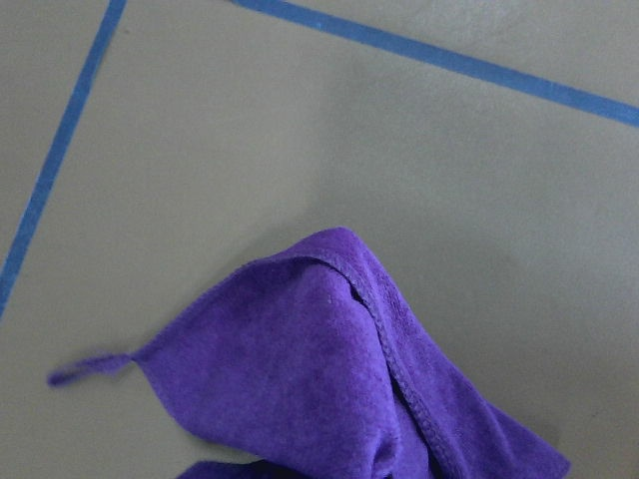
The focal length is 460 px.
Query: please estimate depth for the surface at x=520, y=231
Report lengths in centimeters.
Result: around 23.7 cm
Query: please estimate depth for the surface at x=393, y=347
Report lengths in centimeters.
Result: around 21.3 cm
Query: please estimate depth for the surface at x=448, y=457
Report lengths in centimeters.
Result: around 20.7 cm
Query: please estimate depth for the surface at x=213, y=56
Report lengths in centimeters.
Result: around 25.4 cm
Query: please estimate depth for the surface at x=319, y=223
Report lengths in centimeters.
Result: around 24.4 cm
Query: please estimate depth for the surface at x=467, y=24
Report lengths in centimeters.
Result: around 24.7 cm
